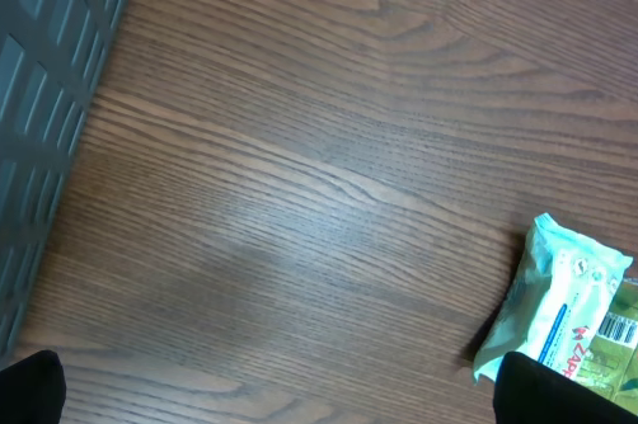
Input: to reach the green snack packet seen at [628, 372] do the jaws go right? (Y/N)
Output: Y
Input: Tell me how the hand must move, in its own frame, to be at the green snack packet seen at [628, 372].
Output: right: 0.274 m / down: 0.165 m / forward: 0.164 m
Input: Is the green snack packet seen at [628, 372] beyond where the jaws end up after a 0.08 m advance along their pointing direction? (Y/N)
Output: Y
